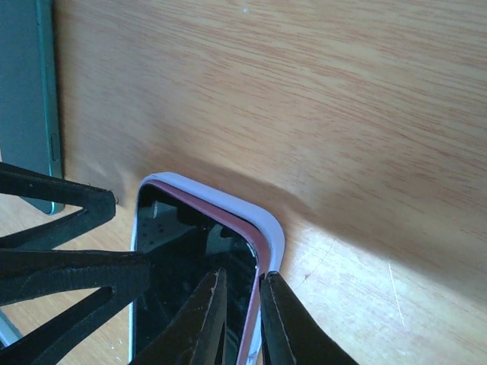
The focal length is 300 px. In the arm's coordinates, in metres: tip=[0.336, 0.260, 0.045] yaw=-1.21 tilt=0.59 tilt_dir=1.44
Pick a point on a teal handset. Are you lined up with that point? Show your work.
Teal handset: at (27, 99)
Where the gripper would land: (270, 262)
Gap right in the picture ≈ -0.173 m
Gap up in the picture ≈ 0.068 m
Picture right, in the arm's axes = (cos(yaw), sin(yaw)) = (cos(-1.21), sin(-1.21)) = (0.353, -0.936)
Picture up, in the arm's axes = (-sin(yaw), cos(yaw)) = (0.936, 0.353)
Move = gap right × picture right + gap up × picture up = -0.173 × (0.353, -0.936) + 0.068 × (0.936, 0.353) = (0.003, 0.186) m
New position = tip + move = (0.336, 0.260) + (0.003, 0.186) = (0.339, 0.446) m
Distance to move = √(0.003² + 0.186²) = 0.186 m
Lined up (within 0.02 m)? 0.186 ≥ 0.02, so no
